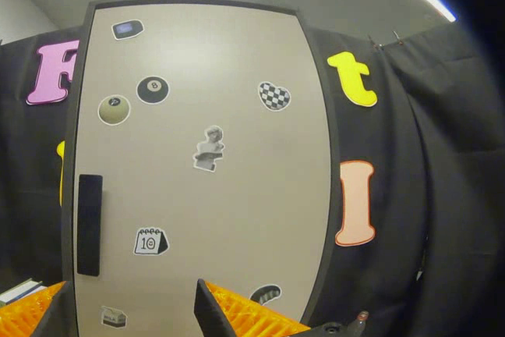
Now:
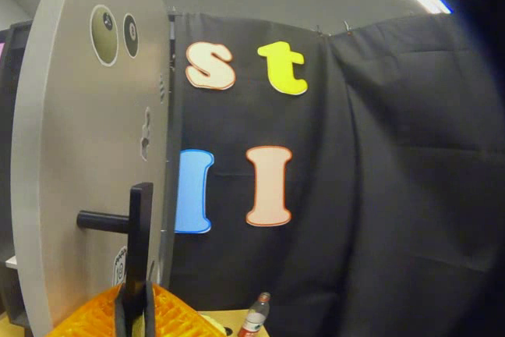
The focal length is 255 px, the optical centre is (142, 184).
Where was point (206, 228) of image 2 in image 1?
hidden
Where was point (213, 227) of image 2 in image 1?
hidden
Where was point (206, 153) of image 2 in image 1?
hidden
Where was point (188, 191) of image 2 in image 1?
hidden
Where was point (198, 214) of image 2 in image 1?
hidden
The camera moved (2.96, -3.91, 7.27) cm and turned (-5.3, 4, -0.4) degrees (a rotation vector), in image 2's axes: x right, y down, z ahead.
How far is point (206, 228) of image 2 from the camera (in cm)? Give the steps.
Match in image 1: hidden, so can't triangulate
Depth ≈ 81.6 cm
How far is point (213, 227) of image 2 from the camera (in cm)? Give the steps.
Match in image 1: hidden, so can't triangulate
Depth ≈ 81.8 cm
